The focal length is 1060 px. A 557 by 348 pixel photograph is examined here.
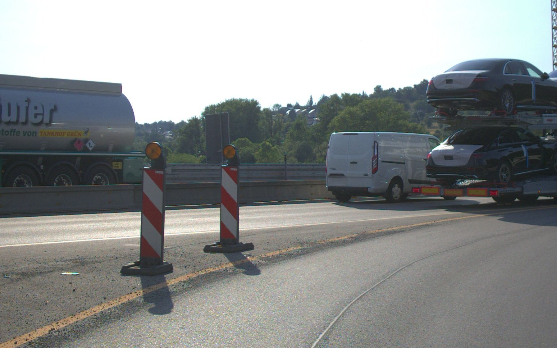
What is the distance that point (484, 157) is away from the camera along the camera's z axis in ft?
86.0

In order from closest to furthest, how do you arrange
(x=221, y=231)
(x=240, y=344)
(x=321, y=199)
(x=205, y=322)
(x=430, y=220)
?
1. (x=240, y=344)
2. (x=205, y=322)
3. (x=221, y=231)
4. (x=430, y=220)
5. (x=321, y=199)

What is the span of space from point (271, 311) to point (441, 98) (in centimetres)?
1766

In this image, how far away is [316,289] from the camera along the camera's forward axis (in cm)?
1127

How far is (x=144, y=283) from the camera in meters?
11.5

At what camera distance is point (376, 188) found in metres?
28.7

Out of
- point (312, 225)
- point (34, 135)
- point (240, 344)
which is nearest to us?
point (240, 344)

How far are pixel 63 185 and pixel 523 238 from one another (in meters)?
15.0

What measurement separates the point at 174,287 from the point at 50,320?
2351 mm

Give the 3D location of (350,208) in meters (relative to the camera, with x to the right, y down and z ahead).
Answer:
(1.78, 0.86, 26.21)

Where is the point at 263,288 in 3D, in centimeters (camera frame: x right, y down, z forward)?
(-15, 120, 1130)

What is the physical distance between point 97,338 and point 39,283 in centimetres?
325

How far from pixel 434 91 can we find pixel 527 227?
7247 mm

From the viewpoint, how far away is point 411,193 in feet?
98.0

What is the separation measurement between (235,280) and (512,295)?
9.99 feet

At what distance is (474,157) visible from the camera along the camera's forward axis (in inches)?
1035

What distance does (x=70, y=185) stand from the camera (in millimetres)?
28950

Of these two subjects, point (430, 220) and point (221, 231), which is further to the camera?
point (430, 220)

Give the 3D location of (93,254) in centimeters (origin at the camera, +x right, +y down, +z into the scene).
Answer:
(-255, 109, 1461)

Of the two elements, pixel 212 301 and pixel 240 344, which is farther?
pixel 212 301

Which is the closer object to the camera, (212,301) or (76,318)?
(76,318)

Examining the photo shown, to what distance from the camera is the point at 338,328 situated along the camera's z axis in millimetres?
8890

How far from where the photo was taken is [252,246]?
15137 millimetres
